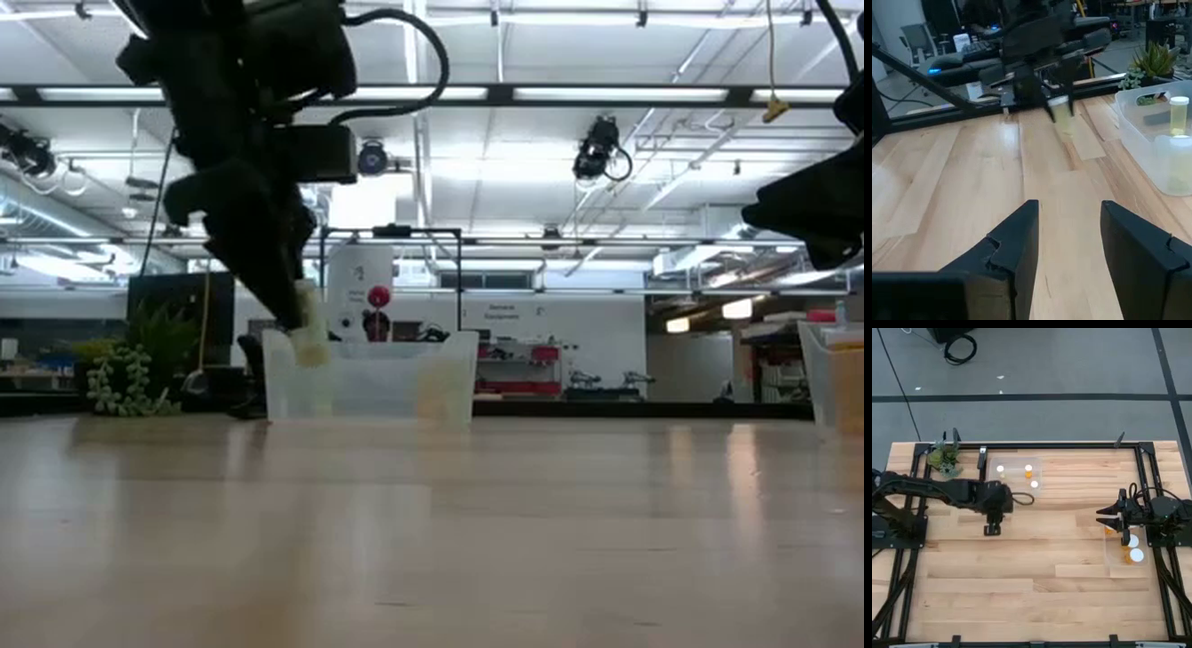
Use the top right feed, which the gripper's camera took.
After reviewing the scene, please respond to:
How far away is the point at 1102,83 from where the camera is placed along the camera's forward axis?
768 mm

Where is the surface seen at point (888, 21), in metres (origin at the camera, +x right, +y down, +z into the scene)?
(-2.138, -2.066, 4.394)

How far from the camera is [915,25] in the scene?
389.5 cm

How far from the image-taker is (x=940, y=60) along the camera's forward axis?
114.8cm

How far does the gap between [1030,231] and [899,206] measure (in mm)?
402

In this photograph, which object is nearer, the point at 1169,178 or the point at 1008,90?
the point at 1169,178

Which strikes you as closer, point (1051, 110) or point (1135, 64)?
point (1051, 110)

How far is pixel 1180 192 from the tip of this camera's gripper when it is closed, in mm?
280

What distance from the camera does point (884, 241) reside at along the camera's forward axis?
363 millimetres

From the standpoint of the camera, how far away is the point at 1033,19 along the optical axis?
13.59 inches

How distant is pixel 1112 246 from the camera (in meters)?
0.09

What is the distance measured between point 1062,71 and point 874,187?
365 mm

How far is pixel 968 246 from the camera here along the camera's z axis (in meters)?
0.33

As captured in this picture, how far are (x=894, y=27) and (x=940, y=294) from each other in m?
5.25

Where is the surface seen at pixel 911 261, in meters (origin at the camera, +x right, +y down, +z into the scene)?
(-0.132, 0.112, 0.322)

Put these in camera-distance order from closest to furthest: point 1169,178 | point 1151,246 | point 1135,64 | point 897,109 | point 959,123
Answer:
1. point 1151,246
2. point 1169,178
3. point 1135,64
4. point 959,123
5. point 897,109

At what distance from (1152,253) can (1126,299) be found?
0.078ft

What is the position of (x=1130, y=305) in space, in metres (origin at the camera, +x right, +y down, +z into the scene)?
(0.028, 0.041, 0.079)

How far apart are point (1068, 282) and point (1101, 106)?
0.48m

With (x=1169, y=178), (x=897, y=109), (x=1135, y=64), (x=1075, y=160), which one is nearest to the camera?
(x=1169, y=178)

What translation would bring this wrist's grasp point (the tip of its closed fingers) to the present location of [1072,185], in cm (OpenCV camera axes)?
(4.1, 1.6, 29.1)

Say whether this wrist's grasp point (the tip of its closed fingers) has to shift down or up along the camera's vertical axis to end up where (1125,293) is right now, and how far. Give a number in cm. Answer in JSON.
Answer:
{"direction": "down", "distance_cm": 2.0}

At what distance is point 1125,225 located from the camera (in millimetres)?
82

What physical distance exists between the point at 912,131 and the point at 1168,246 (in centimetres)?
74.4

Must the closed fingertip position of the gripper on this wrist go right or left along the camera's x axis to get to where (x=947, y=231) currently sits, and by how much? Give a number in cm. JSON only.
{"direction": "left", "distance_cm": 11.9}

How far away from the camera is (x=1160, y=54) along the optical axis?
59.2 centimetres
